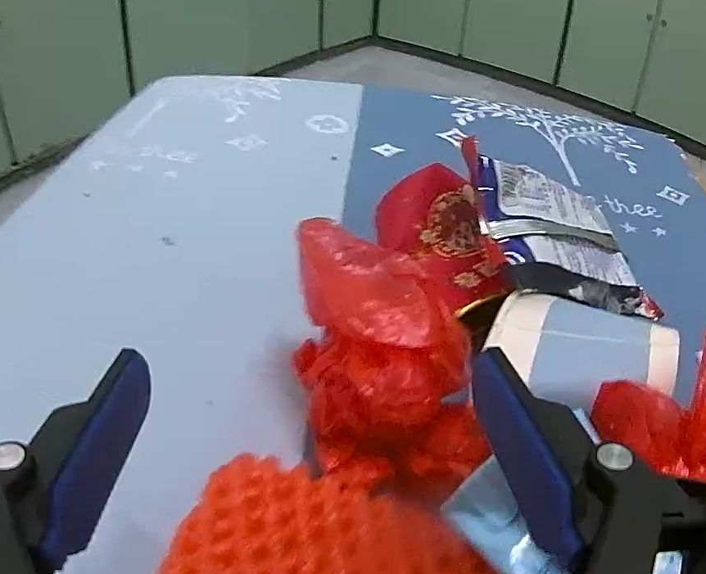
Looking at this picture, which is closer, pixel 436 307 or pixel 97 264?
pixel 436 307

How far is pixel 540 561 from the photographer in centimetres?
11.3

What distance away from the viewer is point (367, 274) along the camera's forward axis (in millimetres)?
167

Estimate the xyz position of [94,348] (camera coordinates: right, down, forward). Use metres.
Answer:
(-0.117, 0.031, 0.208)

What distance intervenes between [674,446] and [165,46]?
1.634 m

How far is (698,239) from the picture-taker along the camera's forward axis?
308 millimetres

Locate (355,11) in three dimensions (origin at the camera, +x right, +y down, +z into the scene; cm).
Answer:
(3.1, -126.9, 208.9)

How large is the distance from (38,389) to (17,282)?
0.080 m

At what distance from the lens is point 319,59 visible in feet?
6.698

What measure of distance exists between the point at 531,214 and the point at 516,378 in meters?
0.146

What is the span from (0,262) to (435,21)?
227.1 centimetres

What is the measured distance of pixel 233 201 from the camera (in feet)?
0.984

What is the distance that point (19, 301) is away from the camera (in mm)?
222

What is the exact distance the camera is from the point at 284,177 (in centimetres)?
32.6

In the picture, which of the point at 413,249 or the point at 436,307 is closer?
the point at 436,307

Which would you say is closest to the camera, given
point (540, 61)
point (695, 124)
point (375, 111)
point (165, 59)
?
point (375, 111)

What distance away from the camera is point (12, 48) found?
38.43 inches

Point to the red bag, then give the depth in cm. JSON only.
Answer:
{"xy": [375, 298], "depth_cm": 16.1}
